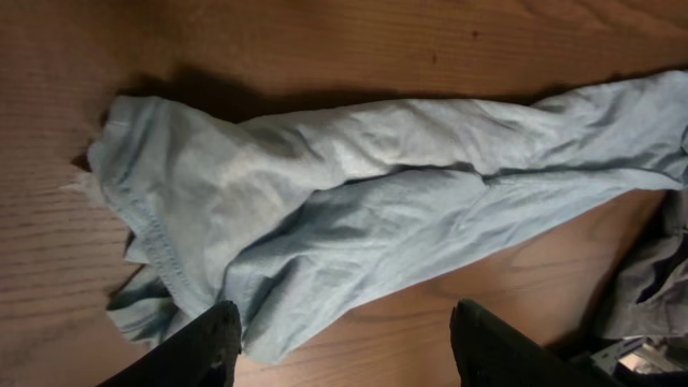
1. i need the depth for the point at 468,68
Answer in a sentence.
That's 10.0 inches.
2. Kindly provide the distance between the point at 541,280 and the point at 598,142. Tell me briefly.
approx 6.3 inches
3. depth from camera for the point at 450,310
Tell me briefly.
Roughly 13.4 inches from the viewpoint.
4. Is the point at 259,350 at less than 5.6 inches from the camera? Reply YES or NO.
NO
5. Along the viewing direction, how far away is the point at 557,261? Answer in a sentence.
It's roughly 15.6 inches from the lens.
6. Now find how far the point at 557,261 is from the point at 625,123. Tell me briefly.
approx 6.4 inches
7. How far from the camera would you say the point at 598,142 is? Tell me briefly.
13.8 inches from the camera.
